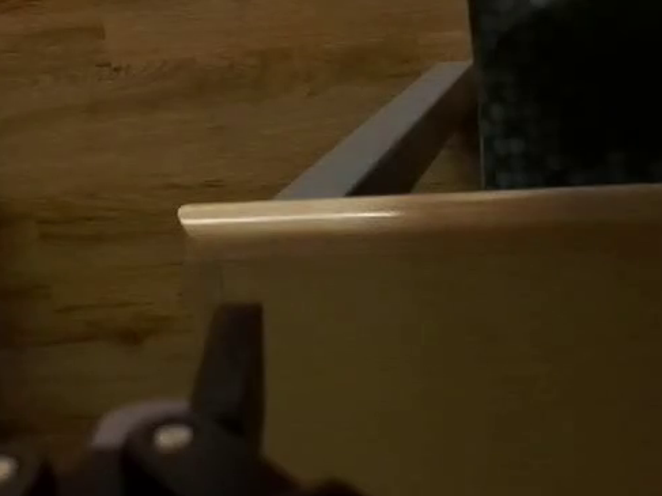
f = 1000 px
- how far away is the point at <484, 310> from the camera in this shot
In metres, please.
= 0.50
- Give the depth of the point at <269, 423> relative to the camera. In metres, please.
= 0.55
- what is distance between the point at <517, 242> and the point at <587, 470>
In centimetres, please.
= 13
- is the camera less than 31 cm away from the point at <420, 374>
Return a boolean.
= False
